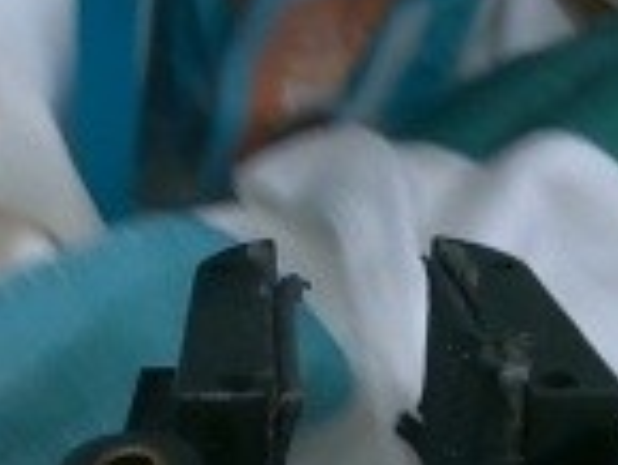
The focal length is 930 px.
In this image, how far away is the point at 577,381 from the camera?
0.245ft

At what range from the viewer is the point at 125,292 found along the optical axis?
13.4cm

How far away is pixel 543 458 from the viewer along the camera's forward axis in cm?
7.4

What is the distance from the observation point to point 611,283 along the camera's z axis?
6.82 inches

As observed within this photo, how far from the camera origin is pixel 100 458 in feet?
0.227

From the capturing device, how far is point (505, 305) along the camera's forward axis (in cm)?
8.7

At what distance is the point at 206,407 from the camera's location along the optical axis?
0.073 meters

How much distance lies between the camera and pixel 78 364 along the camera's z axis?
132 mm
